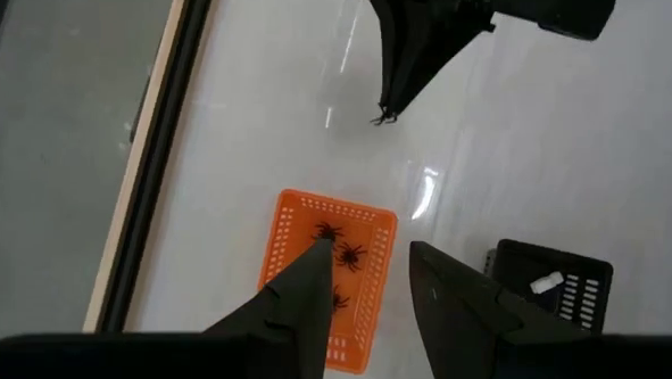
In this picture, how far from the camera is the point at 310,60? -> Looks like 410 mm.
Please give distance of the point at 71,252 from the point at 96,30. -> The distance is about 761 mm.
Given the point at 96,30 and the point at 552,57, return the one closer to the camera. -> The point at 552,57 is closer to the camera.
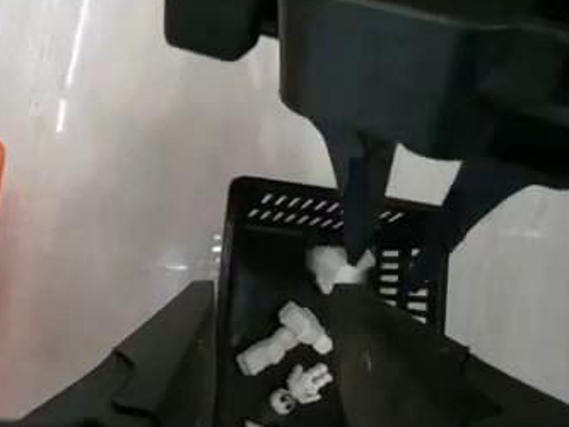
In this picture, how far from the camera is the point at 207,294? -> Looks like 98 mm.
Please give distance of the point at 337,342 from the point at 154,62. -> The distance is about 242 mm.
Given the point at 450,135 and the point at 154,62, return the one closer to the camera. -> The point at 450,135 is closer to the camera.
